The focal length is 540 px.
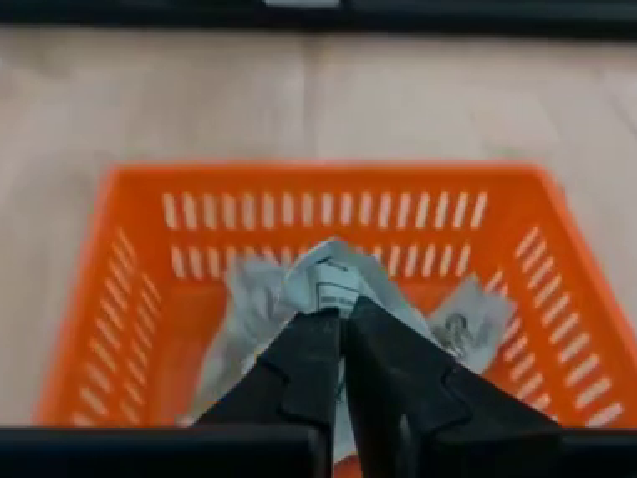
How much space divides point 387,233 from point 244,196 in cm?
5.5

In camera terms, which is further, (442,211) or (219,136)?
(219,136)

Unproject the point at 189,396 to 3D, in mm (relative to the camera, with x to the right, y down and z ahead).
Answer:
(-44, 54, 183)

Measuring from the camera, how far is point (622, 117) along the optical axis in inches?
12.47

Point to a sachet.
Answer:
(323, 278)

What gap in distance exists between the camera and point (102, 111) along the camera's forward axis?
291 mm

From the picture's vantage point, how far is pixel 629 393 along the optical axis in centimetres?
14.6

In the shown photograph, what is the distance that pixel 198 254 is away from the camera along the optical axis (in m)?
0.203

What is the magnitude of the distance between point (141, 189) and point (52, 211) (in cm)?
8.5

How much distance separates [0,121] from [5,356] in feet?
0.492

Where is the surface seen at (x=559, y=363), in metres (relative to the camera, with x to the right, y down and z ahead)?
(0.074, 0.038, 0.173)

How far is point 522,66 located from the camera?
34.9 centimetres

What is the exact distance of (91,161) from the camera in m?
0.263

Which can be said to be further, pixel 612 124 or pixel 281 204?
pixel 612 124

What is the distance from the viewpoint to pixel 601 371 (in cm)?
15.6

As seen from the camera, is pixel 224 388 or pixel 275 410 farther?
pixel 224 388

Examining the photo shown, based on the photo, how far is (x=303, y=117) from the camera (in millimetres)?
297

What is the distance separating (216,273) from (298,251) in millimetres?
33
